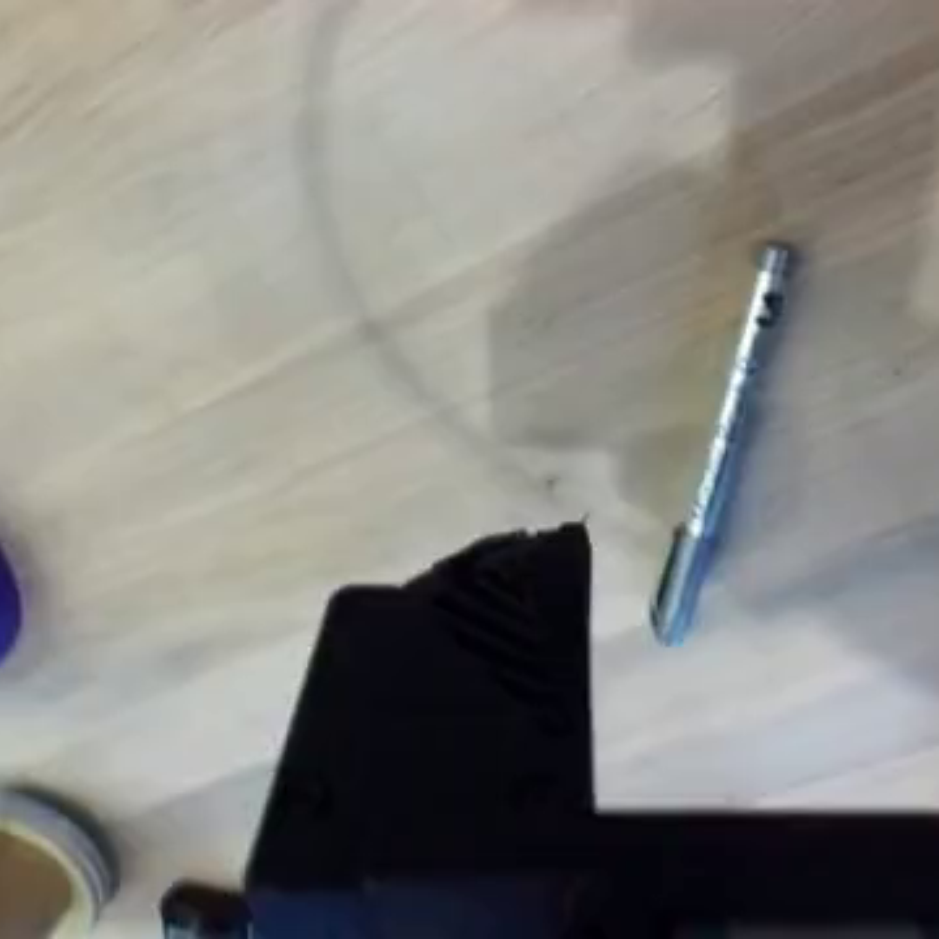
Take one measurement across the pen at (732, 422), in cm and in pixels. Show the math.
Physical size ≈ 14.1 cm
Edges: (664, 644), (788, 242)
Size in pixels = √((788 - 664)² + (644 - 242)²) = 421 px
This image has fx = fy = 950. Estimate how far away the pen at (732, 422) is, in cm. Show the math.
Distance = focal length × physical size / size in pixels = 950 × 14.1 / 421 = 31.8 cm
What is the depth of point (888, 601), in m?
0.329
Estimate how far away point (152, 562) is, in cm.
35.7
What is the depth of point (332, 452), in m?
0.331
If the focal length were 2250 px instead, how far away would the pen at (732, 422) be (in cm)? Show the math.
Distance = focal length × physical size / size in pixels = 2250 × 14.1 / 421 = 75.4 cm
